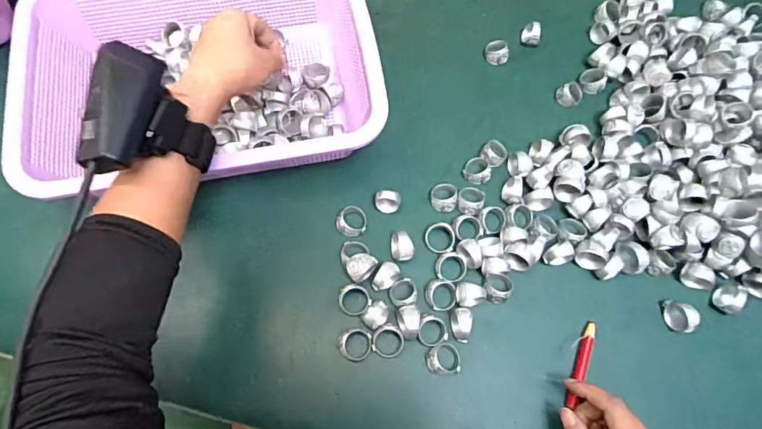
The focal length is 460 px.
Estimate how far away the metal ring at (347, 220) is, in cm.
42.5
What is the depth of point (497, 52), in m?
0.491
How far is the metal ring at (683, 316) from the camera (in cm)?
40.3
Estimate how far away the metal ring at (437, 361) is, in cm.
38.9
